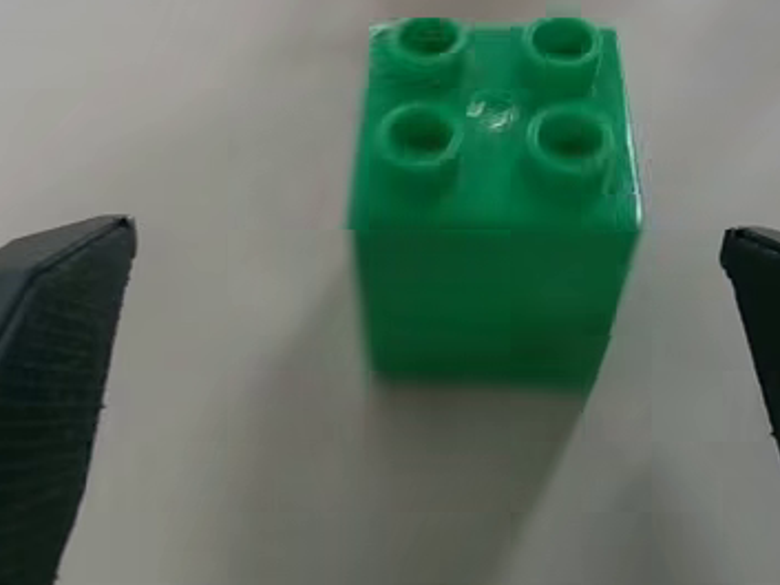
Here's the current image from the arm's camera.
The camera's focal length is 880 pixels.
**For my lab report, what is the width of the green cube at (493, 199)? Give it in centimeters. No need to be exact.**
3 cm

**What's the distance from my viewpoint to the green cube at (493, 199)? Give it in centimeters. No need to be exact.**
10 cm

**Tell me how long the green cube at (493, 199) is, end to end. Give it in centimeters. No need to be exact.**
5 cm

